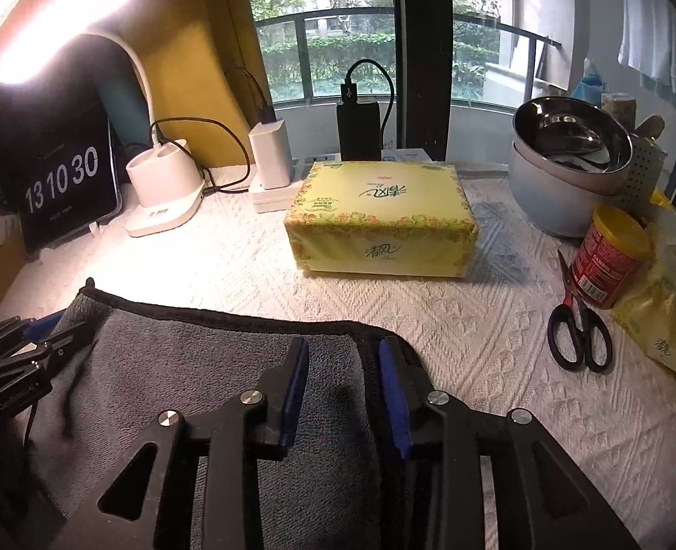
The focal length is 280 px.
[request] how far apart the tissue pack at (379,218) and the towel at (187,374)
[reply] 14.8 cm
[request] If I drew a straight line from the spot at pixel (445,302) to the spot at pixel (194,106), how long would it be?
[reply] 30.9 cm
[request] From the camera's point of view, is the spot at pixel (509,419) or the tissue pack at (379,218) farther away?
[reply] The tissue pack at (379,218)
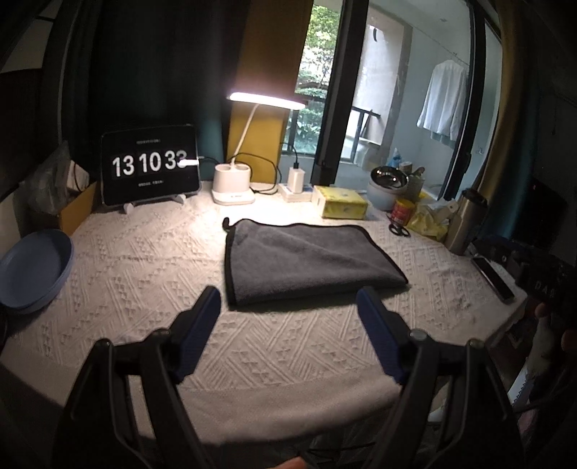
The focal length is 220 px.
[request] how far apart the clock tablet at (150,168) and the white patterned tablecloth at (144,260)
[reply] 24.8 cm
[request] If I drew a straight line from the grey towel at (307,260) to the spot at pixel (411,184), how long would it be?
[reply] 48.4 cm
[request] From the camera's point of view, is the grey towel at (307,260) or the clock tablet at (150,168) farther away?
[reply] The clock tablet
